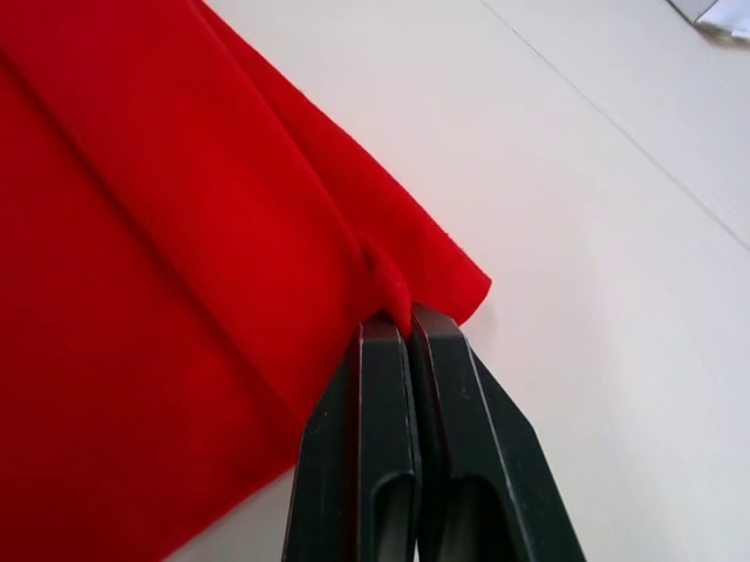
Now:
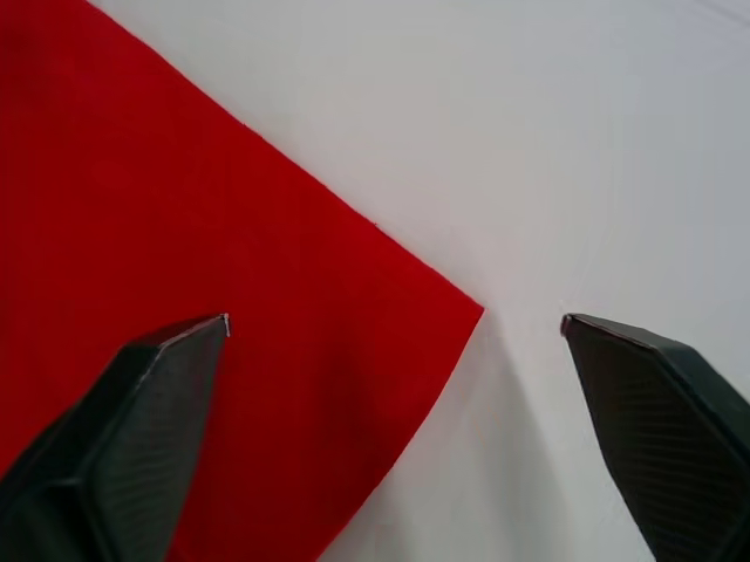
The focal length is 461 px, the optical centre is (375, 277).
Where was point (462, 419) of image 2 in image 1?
hidden
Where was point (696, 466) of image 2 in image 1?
on the gripper
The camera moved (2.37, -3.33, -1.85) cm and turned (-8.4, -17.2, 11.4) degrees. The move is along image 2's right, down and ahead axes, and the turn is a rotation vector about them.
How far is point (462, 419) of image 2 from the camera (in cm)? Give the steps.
Match in image 1: hidden, so can't triangulate
Depth by eye ≈ 12.0 cm
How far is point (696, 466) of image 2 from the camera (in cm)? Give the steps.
Match in image 1: it moves with the camera, so can't triangulate
Depth by eye ≈ 6.0 cm
